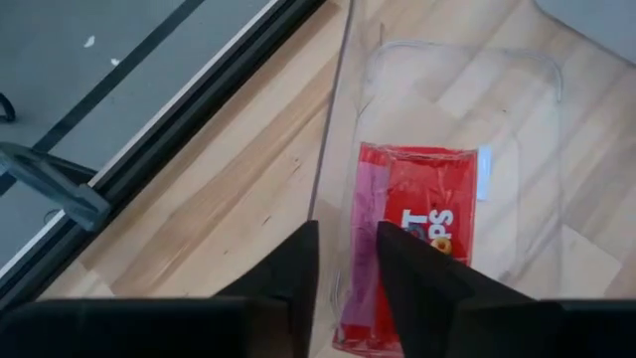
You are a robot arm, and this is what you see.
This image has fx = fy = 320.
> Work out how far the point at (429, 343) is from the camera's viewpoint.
67 mm
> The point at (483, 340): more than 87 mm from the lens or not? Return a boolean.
False
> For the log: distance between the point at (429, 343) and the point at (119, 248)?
247 mm
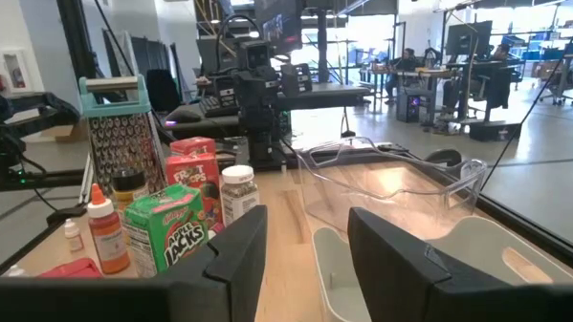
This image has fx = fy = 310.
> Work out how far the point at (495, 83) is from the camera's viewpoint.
4143 mm
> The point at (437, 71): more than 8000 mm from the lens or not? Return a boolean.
False
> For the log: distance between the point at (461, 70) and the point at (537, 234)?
4535 mm
